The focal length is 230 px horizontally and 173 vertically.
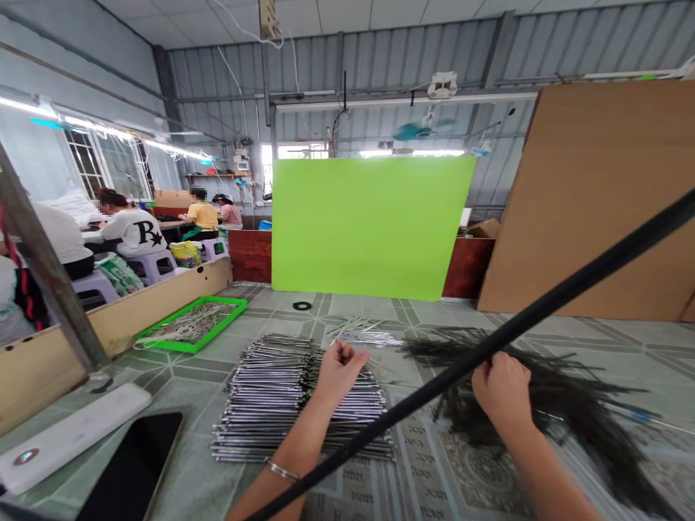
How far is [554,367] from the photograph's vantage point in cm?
56.2

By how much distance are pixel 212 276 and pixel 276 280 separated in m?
0.228

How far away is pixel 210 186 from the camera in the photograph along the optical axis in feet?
12.504

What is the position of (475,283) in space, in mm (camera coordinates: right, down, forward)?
(460, 114, 926)

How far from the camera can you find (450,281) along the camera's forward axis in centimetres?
90.5

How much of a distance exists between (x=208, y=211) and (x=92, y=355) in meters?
2.958

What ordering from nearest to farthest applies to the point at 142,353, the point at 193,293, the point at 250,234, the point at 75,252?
the point at 142,353
the point at 193,293
the point at 250,234
the point at 75,252

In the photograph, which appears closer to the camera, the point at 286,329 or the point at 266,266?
the point at 286,329

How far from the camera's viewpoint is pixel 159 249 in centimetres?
208.7

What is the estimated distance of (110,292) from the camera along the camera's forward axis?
4.745ft

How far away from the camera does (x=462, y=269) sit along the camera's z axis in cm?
87.6

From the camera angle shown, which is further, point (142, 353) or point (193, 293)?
point (193, 293)

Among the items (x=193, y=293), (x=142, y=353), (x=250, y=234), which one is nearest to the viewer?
(x=142, y=353)

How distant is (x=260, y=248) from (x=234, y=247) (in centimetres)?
11.3

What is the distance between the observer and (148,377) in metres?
0.384

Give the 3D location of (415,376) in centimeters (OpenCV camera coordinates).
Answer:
(13.2, 31.3, 48.5)

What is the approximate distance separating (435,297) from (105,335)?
940 mm

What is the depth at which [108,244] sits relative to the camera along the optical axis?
6.436 ft

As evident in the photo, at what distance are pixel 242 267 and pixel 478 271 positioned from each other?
2.888 ft

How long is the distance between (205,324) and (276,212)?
51.4cm

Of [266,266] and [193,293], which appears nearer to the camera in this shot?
[193,293]

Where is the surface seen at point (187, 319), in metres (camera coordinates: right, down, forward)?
(-0.439, 0.215, 0.559)

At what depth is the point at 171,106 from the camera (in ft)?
10.883
